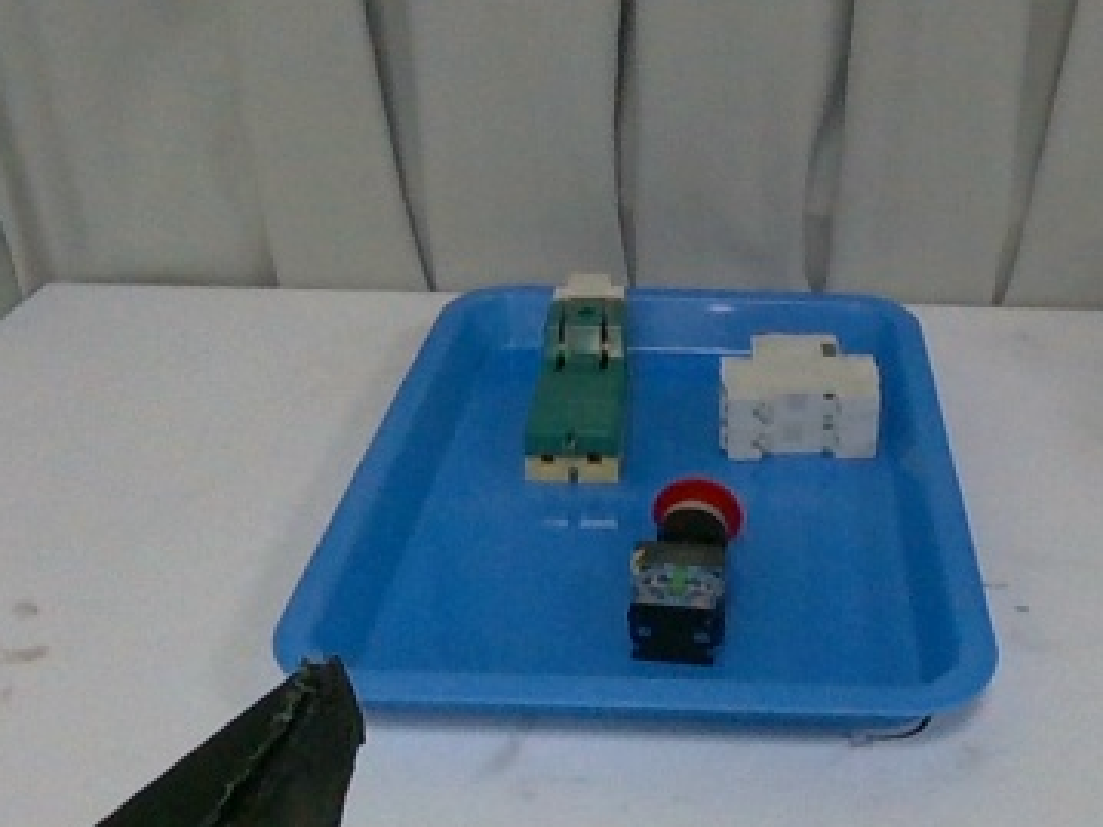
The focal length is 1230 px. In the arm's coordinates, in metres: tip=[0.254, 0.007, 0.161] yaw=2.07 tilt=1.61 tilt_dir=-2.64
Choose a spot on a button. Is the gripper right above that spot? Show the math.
Button: pixel (689, 564)
Where the gripper would land: below the picture
Offset right in the picture ~ -0.017 m
Offset up in the picture ~ 0.317 m
Picture right, in the arm's axes = (cos(yaw), sin(yaw)) = (cos(2.07), sin(2.07)) = (-0.479, 0.878)
Picture up, in the arm's axes = (-sin(yaw), cos(yaw)) = (-0.878, -0.479)
Move = offset right * picture right + offset up * picture up = -0.017 * (-0.479, 0.878) + 0.317 * (-0.878, -0.479) = (-0.270, -0.167) m
Goal = tip + move = (0.254, 0.007) + (-0.270, -0.167) = (-0.016, -0.160) m
Distance to move = sqrt((-0.270)**2 + (-0.167)**2) = 0.317 m
Lined up (within 0.02 m)? 0.317 >= 0.02, so no
